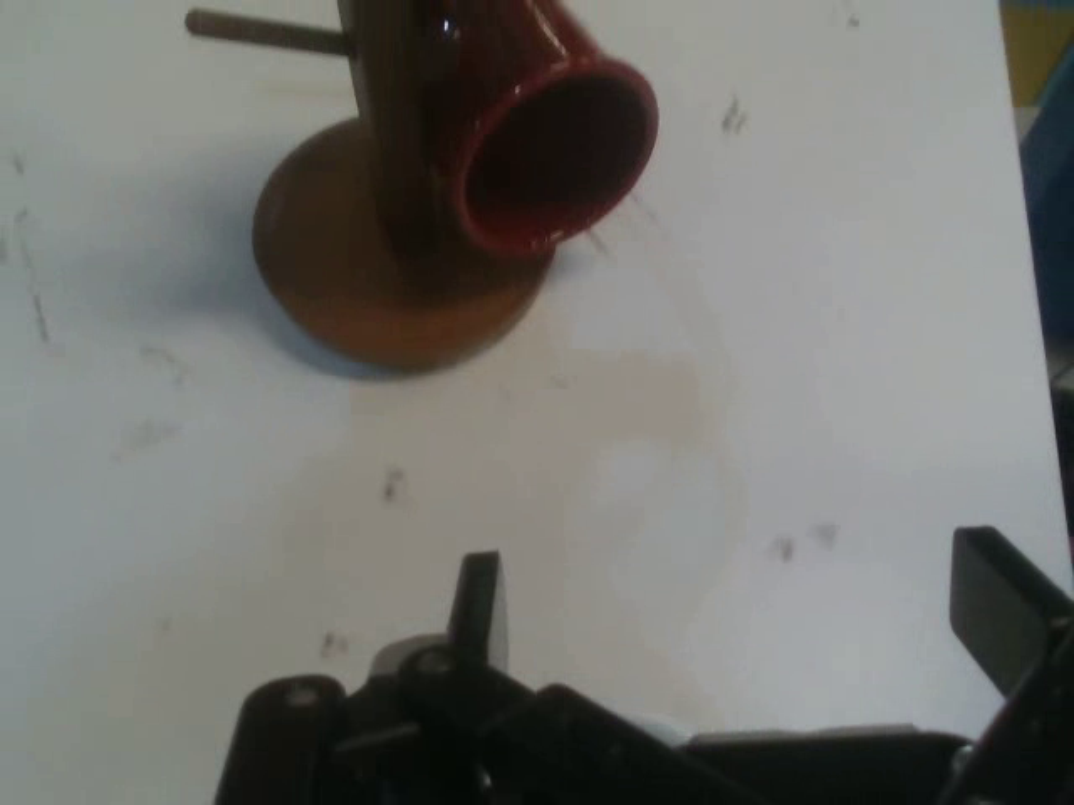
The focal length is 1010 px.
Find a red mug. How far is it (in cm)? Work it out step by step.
Position in the image: (464, 116)
Opposite edges: (370, 128), (656, 128)
Apparent size = 656 - 370 = 286 px
Real size ≈ 12.3 cm
Distance from the camera = focal length · real size / apparent size = 1010 · 12.3 / 286 = 43.4 cm
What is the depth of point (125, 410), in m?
0.477
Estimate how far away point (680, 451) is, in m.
0.471
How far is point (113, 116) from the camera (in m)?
0.557
